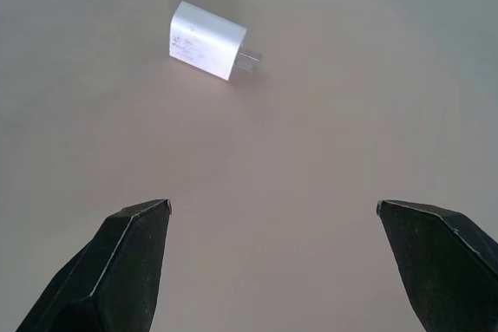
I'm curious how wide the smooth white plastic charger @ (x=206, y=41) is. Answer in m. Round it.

0.04 m

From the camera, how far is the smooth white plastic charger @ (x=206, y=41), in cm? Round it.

22 cm

